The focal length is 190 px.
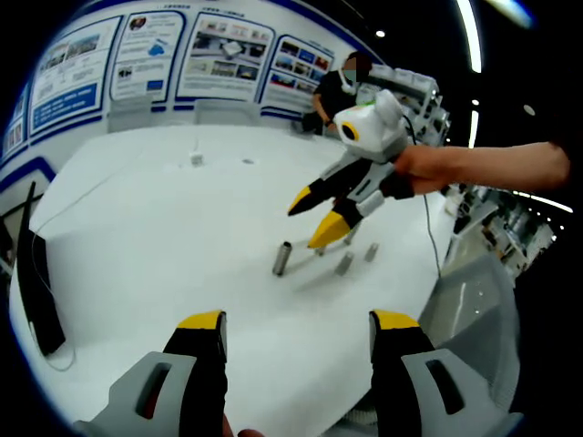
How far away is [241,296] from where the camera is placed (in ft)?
0.73

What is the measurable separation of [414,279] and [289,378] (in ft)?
1.05

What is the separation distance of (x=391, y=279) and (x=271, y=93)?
244.5cm

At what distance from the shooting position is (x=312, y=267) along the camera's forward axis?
29.7cm

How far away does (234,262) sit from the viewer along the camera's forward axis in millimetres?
260

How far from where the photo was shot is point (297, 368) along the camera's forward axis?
166 mm

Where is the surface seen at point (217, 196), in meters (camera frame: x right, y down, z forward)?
(-0.161, -0.056, 0.377)

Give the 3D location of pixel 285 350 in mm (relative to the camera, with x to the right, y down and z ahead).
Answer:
(-10, 140, 181)

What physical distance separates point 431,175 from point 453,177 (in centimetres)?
3.8

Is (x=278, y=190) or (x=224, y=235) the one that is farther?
(x=278, y=190)

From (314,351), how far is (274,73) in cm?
256.2

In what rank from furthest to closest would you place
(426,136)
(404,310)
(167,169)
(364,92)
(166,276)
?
(426,136)
(364,92)
(167,169)
(404,310)
(166,276)

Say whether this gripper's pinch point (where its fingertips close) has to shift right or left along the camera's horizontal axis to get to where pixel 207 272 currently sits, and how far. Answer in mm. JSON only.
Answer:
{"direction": "left", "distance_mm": 119}

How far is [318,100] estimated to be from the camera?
4.608ft

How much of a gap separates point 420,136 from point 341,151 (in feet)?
7.17

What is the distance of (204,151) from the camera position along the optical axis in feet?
1.82

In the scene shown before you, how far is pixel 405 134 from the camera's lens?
18.4 cm

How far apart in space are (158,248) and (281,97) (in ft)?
8.24

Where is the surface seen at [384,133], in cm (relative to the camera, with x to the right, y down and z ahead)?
(9.7, -9.7, 17.6)

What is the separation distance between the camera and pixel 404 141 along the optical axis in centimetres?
18.8

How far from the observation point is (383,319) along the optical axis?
0.09 meters

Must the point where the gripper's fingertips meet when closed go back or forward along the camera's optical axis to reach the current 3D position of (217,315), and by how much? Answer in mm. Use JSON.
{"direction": "back", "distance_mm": 25}

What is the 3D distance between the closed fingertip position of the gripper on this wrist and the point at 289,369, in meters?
0.11

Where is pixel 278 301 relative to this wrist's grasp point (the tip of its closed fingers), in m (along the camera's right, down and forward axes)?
(-0.024, 0.041, 0.115)

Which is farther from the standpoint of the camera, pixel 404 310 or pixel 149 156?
pixel 149 156

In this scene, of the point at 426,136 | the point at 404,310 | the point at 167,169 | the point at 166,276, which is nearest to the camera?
the point at 166,276
